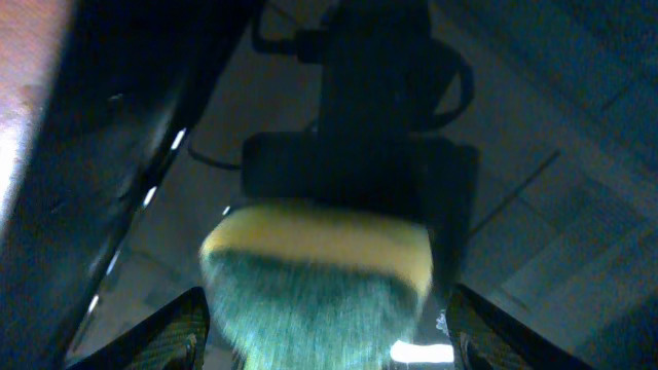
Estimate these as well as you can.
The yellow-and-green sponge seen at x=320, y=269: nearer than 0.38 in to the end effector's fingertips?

No.

